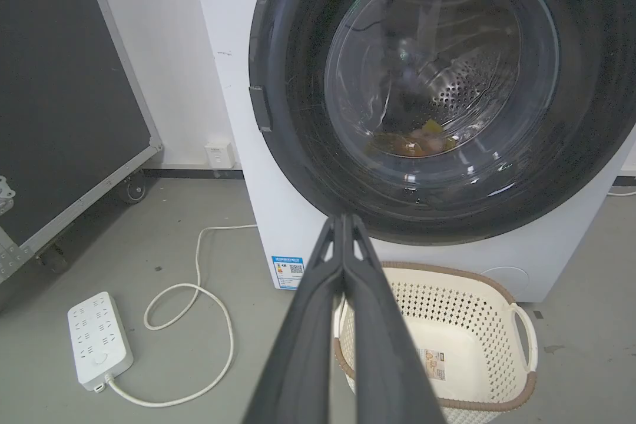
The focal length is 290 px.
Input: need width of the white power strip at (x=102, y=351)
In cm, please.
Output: Something like 10.8 cm.
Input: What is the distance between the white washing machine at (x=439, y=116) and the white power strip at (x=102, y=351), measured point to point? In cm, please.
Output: It's about 80.6 cm.
